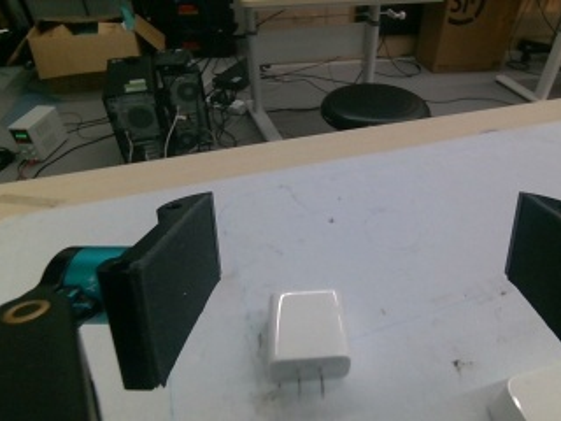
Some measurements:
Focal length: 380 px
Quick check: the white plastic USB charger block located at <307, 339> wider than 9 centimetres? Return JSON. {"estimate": false}
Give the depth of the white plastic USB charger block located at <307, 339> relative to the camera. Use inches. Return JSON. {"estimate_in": 8.8}
